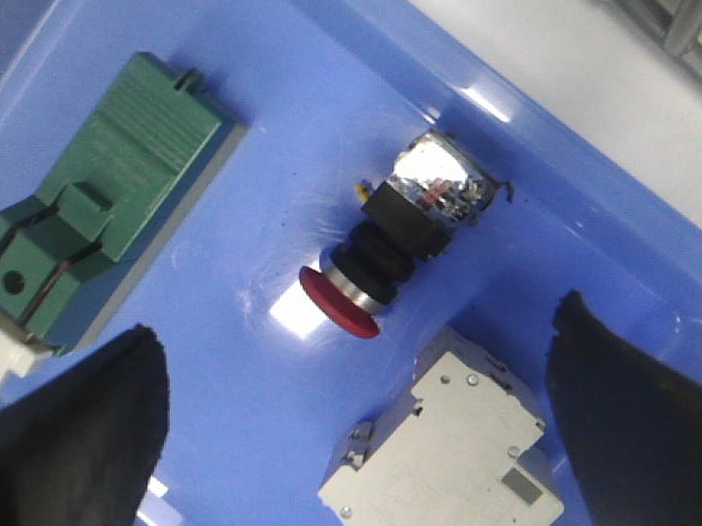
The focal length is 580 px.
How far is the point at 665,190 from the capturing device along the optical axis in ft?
0.735

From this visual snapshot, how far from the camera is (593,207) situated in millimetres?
205

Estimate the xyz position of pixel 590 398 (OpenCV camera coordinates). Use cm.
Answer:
(3.9, 2.2, 9.8)

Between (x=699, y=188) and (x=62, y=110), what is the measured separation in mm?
260

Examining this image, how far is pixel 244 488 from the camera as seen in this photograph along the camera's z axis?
0.879 ft

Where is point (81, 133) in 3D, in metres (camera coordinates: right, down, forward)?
(-0.102, -0.049, 0.222)

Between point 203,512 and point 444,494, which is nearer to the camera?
point 444,494

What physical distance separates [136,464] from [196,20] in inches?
7.68

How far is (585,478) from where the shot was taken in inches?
3.94

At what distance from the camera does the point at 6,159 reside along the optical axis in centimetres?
25.8

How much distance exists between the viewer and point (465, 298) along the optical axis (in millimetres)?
237

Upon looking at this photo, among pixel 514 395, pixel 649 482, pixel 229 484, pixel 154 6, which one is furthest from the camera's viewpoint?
pixel 229 484

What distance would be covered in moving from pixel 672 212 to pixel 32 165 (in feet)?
0.835

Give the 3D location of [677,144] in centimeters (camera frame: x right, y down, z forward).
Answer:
(12.5, -4.5, 22.2)

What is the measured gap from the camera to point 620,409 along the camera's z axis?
89mm

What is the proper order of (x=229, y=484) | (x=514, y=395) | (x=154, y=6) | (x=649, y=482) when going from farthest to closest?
(x=229, y=484) > (x=154, y=6) > (x=514, y=395) > (x=649, y=482)

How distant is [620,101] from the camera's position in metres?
0.224

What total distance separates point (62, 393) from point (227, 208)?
17.2 cm

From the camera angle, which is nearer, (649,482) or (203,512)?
(649,482)

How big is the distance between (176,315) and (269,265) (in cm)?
4.9

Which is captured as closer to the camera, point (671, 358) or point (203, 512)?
point (671, 358)

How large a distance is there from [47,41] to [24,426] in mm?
229

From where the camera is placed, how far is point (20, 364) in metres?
0.230
